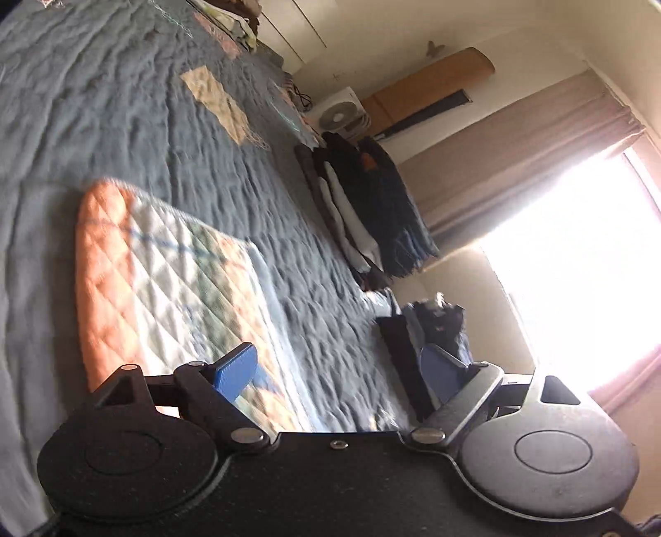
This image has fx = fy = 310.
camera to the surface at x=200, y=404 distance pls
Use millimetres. 74 millimetres
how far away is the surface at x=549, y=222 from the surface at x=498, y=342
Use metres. 0.751 metres
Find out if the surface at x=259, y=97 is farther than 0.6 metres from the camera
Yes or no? yes
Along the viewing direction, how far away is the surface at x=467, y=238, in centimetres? 146.7 centimetres
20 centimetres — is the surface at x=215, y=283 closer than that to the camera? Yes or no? no
